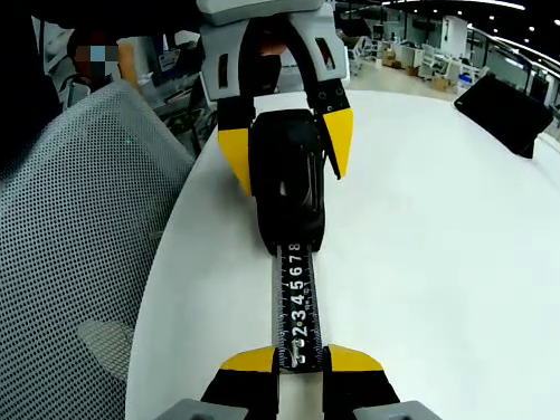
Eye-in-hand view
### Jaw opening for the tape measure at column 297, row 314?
Maybe 2.2 centimeters.

